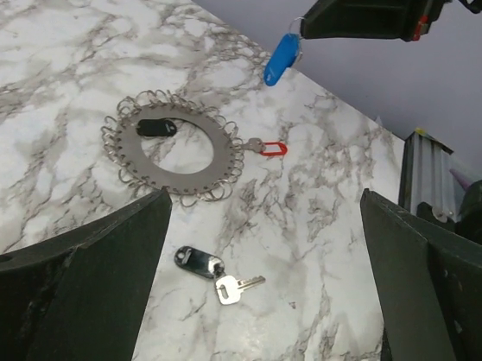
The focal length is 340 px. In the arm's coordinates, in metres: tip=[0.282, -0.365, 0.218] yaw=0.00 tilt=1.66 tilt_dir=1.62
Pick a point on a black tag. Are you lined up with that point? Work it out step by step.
Black tag: at (149, 127)
Going straight down, the gripper lands at: (172, 338)
Error right in the image ~ -0.079 m
Error up in the image ~ 0.211 m
Image right, in the arm's axes = (cos(yaw), sin(yaw)) = (cos(0.00), sin(0.00)) = (1.000, 0.000)
Image up, in the arm's axes = (-sin(yaw), cos(yaw)) = (0.000, 1.000)
Move = error right * image right + error up * image up = -0.079 * (1.000, 0.000) + 0.211 * (0.000, 1.000) = (-0.079, 0.211) m
New position = tip + move = (0.282, -0.365) + (-0.079, 0.211) = (0.203, -0.154) m
Length of the move = sqrt((-0.079)**2 + 0.211**2) = 0.225 m
Lined up (within 0.02 m)? 0.225 >= 0.02, so no
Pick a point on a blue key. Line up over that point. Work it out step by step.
Blue key: at (287, 52)
Going straight down, the gripper lands at: (172, 338)
Error right in the image ~ 0.014 m
Error up in the image ~ 0.151 m
Image right, in the arm's axes = (cos(yaw), sin(yaw)) = (cos(0.00), sin(0.00)) = (1.000, 0.000)
Image up, in the arm's axes = (-sin(yaw), cos(yaw)) = (0.000, 1.000)
Move = error right * image right + error up * image up = 0.014 * (1.000, 0.000) + 0.151 * (0.000, 1.000) = (0.014, 0.151) m
New position = tip + move = (0.282, -0.365) + (0.014, 0.151) = (0.296, -0.214) m
Length of the move = sqrt(0.014**2 + 0.151**2) = 0.152 m
Lined up already (within 0.02 m)? 0.152 >= 0.02, so no
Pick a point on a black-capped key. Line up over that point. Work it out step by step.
Black-capped key: at (191, 259)
Going straight down, the gripper lands at: (172, 338)
Error right in the image ~ 0.002 m
Error up in the image ~ 0.068 m
Image right, in the arm's axes = (cos(yaw), sin(yaw)) = (cos(0.00), sin(0.00)) = (1.000, 0.000)
Image up, in the arm's axes = (-sin(yaw), cos(yaw)) = (0.000, 1.000)
Move = error right * image right + error up * image up = 0.002 * (1.000, 0.000) + 0.068 * (0.000, 1.000) = (0.002, 0.068) m
New position = tip + move = (0.282, -0.365) + (0.002, 0.068) = (0.284, -0.297) m
Length of the move = sqrt(0.002**2 + 0.068**2) = 0.068 m
Lined up already (within 0.02 m)? 0.068 >= 0.02, so no
